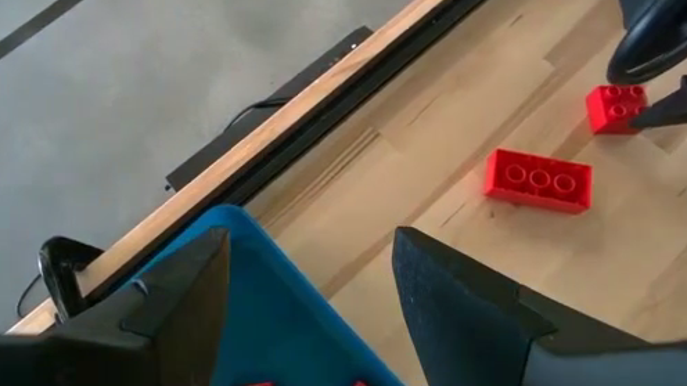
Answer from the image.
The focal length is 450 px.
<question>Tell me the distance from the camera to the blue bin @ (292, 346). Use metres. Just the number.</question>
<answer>0.313</answer>
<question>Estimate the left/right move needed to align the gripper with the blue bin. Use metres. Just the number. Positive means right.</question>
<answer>-0.001</answer>
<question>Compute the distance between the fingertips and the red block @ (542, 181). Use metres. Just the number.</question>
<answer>0.271</answer>
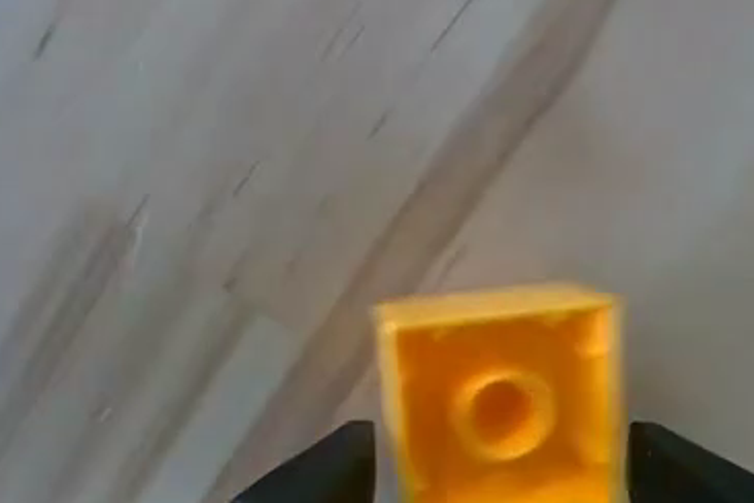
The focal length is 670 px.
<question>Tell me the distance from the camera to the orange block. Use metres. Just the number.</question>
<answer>0.098</answer>
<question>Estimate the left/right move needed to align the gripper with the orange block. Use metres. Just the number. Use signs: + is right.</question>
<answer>-0.003</answer>
